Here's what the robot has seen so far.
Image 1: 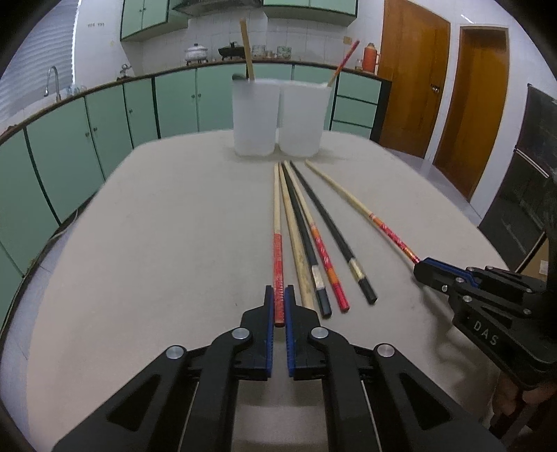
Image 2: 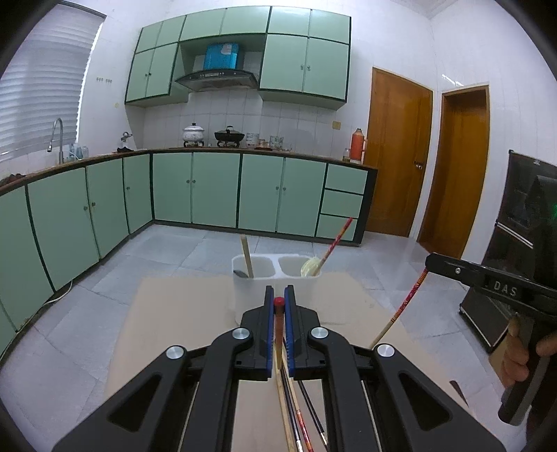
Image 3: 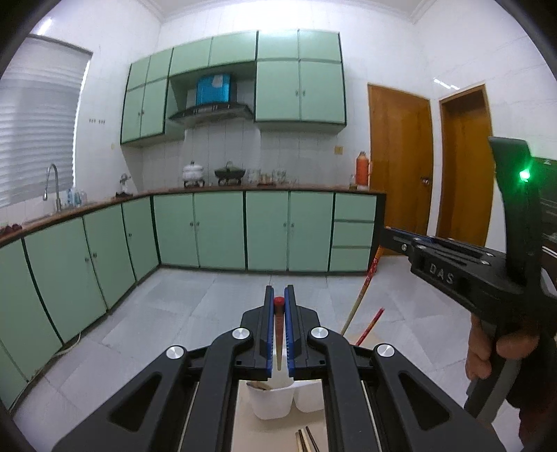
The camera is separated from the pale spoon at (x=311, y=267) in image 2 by 383 mm.
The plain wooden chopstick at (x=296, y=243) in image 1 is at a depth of 177 mm.
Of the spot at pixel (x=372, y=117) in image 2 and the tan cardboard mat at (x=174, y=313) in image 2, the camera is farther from the spot at pixel (x=372, y=117) in image 2.
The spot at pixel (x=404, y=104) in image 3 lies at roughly 1795 mm from the camera.
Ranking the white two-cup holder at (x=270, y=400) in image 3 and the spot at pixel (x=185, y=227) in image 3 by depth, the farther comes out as the spot at pixel (x=185, y=227) in image 3.
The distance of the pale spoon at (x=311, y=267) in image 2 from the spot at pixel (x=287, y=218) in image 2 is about 1536 mm.
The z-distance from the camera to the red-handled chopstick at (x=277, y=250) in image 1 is 165 mm.
